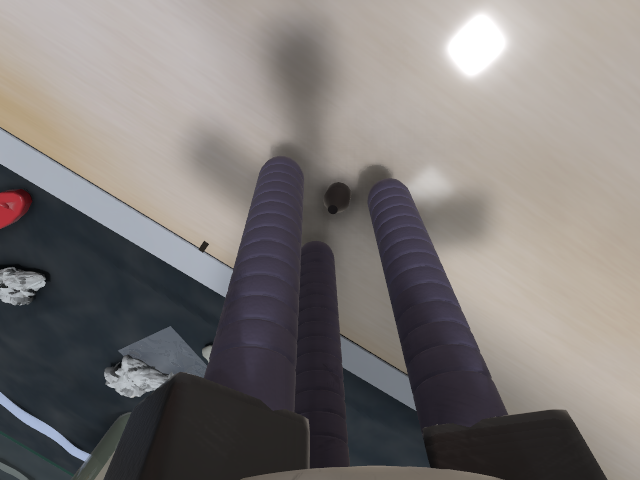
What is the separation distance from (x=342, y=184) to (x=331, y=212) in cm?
1.9

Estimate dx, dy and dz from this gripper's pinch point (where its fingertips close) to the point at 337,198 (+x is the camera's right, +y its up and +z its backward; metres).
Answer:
(0.004, 0.003, -0.008)

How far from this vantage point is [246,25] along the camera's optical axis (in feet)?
0.446

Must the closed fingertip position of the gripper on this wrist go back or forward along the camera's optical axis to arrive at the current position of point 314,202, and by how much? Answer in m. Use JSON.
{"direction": "forward", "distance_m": 0.028}

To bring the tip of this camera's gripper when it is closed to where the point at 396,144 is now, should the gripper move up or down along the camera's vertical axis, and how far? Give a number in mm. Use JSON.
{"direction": "up", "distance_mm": 28}

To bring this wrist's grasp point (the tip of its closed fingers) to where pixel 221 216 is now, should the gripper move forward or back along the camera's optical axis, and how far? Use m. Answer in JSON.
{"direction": "forward", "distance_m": 0.042}

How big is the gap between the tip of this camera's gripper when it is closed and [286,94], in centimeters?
5.3

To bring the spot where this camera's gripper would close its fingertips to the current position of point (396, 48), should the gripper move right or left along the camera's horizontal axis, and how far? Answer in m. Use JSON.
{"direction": "right", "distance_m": 0.027}

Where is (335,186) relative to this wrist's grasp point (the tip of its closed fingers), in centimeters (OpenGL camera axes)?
(0.4, 1.0, -1.4)

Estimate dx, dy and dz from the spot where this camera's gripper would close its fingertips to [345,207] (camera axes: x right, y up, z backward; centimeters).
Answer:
(0.9, 0.0, -1.4)

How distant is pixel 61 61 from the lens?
157mm

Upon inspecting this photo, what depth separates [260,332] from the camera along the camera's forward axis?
61 millimetres

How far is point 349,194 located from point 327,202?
13mm

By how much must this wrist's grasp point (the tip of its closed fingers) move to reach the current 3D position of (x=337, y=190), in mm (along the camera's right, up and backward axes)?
(5, 8, -11)

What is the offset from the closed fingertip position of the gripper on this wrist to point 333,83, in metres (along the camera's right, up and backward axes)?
(0.002, 0.052, 0.000)

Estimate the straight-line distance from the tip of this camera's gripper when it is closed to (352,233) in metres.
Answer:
0.037

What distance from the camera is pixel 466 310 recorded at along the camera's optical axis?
0.594 feet

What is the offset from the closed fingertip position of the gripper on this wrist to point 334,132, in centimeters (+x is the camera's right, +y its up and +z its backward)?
(0.3, 3.4, -0.9)

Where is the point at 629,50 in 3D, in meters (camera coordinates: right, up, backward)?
(0.111, 0.068, -0.117)
